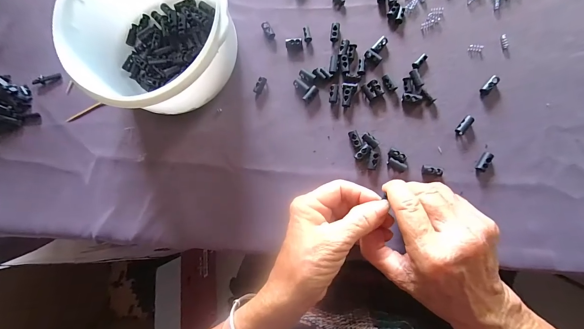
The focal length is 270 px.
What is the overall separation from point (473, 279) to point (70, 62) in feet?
1.247

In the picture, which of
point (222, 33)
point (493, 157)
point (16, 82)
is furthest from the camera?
point (16, 82)

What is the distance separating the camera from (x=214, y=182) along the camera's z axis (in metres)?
0.294

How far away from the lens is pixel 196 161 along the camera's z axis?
0.981 ft

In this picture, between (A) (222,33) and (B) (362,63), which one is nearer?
(A) (222,33)

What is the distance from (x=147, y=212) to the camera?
30.2cm

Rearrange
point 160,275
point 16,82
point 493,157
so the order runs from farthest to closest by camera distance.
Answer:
point 160,275 > point 16,82 > point 493,157

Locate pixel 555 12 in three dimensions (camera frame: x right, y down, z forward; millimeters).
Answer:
(261, -150, 262)

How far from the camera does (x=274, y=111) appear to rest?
0.296 metres

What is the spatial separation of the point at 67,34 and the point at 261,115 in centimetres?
19.4

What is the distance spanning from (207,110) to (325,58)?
142 millimetres

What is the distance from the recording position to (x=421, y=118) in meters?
0.274

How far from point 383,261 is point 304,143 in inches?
5.45

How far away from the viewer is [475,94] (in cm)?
26.7

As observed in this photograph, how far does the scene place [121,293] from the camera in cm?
81.4

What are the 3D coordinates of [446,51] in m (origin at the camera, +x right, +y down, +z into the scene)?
(0.160, -0.117, 0.276)

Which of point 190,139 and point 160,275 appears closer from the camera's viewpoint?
point 190,139

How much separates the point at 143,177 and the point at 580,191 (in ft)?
1.443

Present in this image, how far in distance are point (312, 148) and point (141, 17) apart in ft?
0.828

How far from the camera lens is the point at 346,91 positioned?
279 mm

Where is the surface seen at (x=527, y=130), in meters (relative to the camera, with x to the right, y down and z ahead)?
(0.228, -0.033, 0.257)

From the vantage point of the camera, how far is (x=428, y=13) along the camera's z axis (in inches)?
11.01

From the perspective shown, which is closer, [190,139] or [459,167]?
[459,167]
